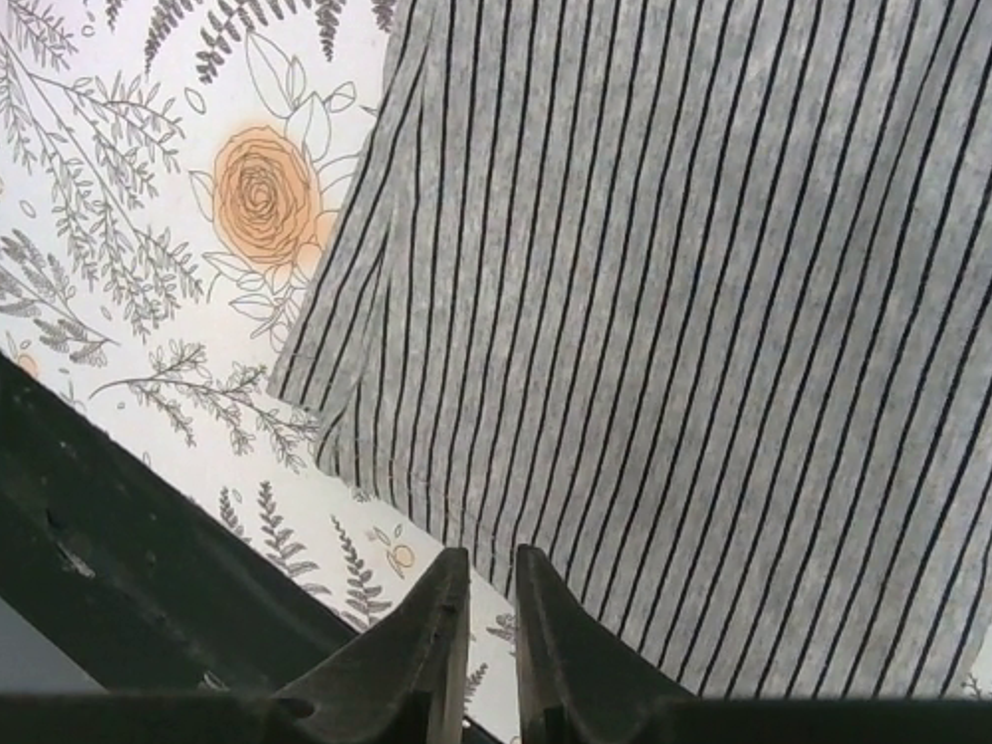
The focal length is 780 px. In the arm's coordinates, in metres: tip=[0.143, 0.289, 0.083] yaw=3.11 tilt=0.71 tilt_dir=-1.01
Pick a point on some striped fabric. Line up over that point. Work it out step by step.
Striped fabric: pixel (721, 296)
Where the gripper would land: (605, 469)
Offset right in the image ≈ 0.027 m
Offset up in the image ≈ 0.046 m
Image right, in the arm's axes = (cos(yaw), sin(yaw)) = (cos(3.11), sin(3.11)) = (-1.000, 0.032)
Image up, in the arm's axes = (-sin(yaw), cos(yaw)) = (-0.032, -1.000)
Move = offset right * image right + offset up * image up = 0.027 * (-1.000, 0.032) + 0.046 * (-0.032, -1.000) = (-0.028, -0.045) m
Target = tip + move = (0.143, 0.289) + (-0.028, -0.045) = (0.115, 0.244) m
Length of the move = sqrt((-0.028)^2 + (-0.045)^2) = 0.053 m
Lined up to begin with (within 0.02 m)? 0.053 >= 0.02, so no
